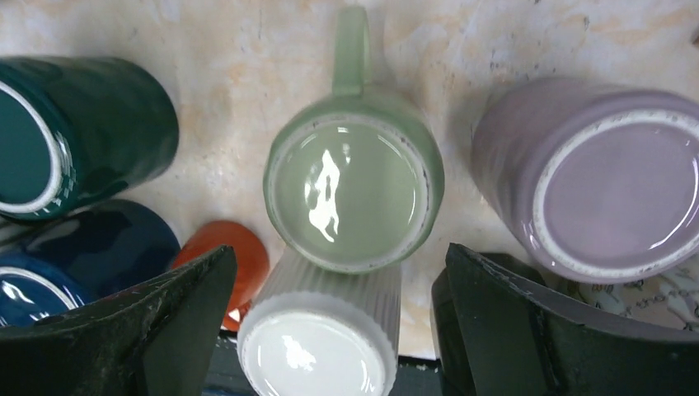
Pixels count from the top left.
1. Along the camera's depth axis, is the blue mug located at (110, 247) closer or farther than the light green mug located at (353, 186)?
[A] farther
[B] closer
A
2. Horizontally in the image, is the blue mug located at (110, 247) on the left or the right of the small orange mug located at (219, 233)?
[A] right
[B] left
B
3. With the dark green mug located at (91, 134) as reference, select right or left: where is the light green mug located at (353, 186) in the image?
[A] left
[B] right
B
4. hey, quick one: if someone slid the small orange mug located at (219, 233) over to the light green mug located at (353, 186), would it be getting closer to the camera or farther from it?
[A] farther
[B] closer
B
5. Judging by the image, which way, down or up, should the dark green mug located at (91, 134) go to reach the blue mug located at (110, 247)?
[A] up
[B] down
B
